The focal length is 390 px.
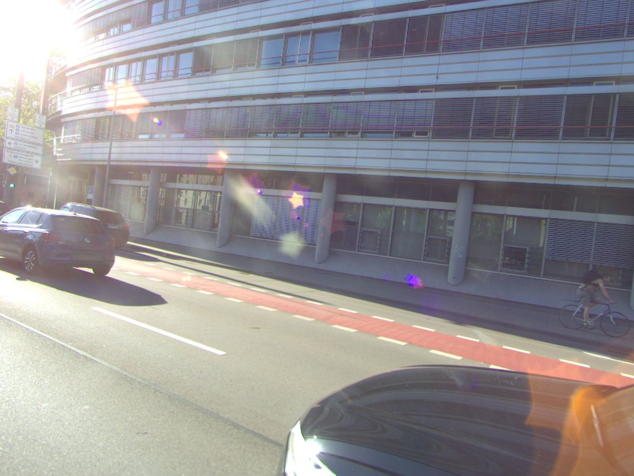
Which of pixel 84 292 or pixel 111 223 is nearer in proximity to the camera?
pixel 84 292

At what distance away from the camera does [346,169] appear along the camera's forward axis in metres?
16.9

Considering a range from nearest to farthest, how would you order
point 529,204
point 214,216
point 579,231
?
point 579,231 → point 529,204 → point 214,216

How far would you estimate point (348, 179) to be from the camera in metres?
18.1

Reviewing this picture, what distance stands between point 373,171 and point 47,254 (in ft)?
37.9

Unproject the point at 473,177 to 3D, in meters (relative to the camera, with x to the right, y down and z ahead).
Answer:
(5.89, -2.18, 14.48)

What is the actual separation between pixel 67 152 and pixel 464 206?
90.7 feet

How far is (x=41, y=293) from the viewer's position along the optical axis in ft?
23.7

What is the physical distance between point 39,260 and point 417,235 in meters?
12.9

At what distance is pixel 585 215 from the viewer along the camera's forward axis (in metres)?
13.6

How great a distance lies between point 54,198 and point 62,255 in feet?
116

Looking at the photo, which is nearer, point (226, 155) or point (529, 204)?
point (529, 204)

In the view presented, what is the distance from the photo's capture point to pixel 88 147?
26962 mm

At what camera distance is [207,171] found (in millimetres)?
22138

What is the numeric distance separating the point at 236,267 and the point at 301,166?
5233 millimetres

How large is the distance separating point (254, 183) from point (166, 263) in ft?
22.5

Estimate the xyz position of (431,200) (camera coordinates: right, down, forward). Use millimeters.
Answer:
(4855, -1513, 16323)

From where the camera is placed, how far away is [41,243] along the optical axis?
8.82m

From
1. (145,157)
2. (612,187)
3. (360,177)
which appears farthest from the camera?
(145,157)

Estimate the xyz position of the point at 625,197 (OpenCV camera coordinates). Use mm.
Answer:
(10844, -1357, 13211)

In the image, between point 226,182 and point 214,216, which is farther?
point 214,216

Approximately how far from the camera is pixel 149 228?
2376 cm

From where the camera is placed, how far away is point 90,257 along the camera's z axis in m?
9.35
